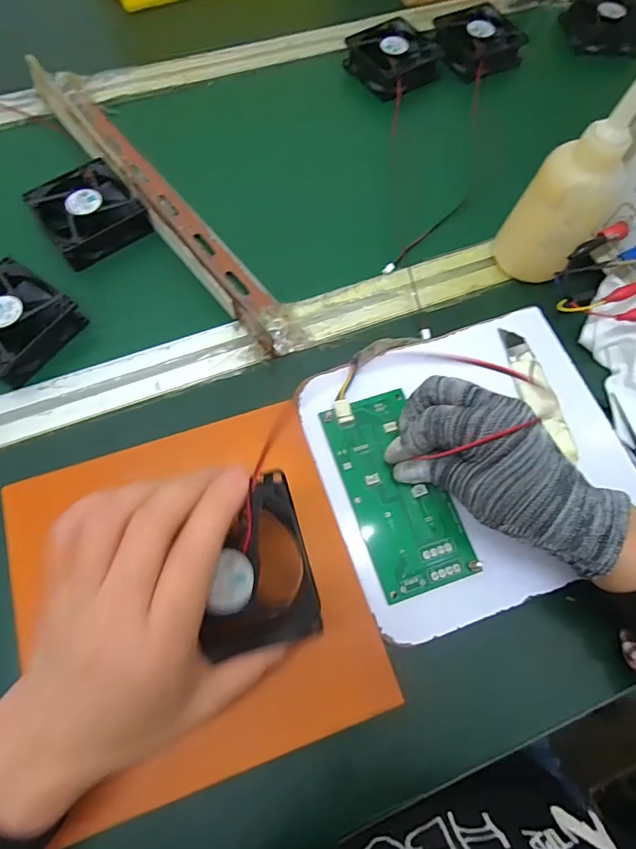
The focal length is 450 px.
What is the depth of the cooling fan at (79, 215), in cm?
40.0
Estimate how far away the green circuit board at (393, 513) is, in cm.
30.7
